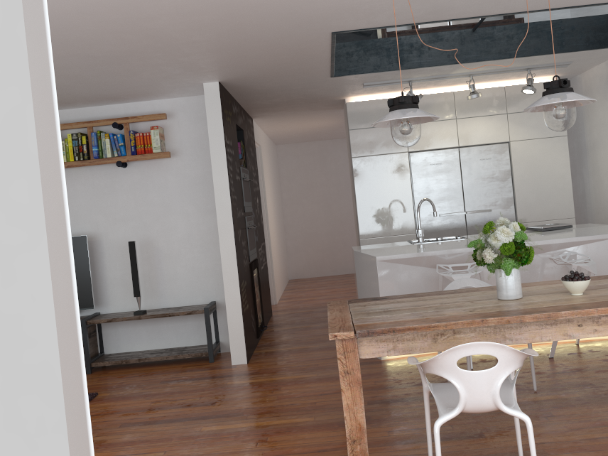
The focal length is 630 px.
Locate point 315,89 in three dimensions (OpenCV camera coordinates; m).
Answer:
(0.12, -1.41, 6.38)

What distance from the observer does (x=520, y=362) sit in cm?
272

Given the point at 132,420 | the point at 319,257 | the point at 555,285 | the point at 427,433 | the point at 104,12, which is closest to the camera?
the point at 427,433

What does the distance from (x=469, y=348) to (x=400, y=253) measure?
254cm

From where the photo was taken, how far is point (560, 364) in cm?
461

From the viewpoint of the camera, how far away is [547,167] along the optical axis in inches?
273

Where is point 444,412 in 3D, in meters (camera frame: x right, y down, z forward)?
(0.62, 0.81, 2.78)

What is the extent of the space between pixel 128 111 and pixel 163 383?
2.63 m

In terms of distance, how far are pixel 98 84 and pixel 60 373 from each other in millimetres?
4469

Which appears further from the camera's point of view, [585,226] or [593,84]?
[593,84]

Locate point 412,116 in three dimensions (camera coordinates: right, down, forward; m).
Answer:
(0.56, -0.58, 3.23)

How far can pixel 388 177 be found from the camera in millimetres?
7008

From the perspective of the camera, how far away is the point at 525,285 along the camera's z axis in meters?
3.78

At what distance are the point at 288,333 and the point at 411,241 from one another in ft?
5.90

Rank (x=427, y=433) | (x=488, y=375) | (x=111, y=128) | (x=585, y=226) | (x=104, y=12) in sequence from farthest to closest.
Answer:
(x=111, y=128) → (x=585, y=226) → (x=104, y=12) → (x=427, y=433) → (x=488, y=375)

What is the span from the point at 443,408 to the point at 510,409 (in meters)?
0.29

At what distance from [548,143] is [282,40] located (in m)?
3.85

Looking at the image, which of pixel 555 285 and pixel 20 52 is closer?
pixel 20 52

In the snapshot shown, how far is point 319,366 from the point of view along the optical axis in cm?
526

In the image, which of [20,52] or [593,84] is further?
[593,84]

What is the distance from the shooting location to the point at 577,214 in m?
7.51

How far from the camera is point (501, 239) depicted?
329 cm

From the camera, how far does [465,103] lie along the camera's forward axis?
273 inches
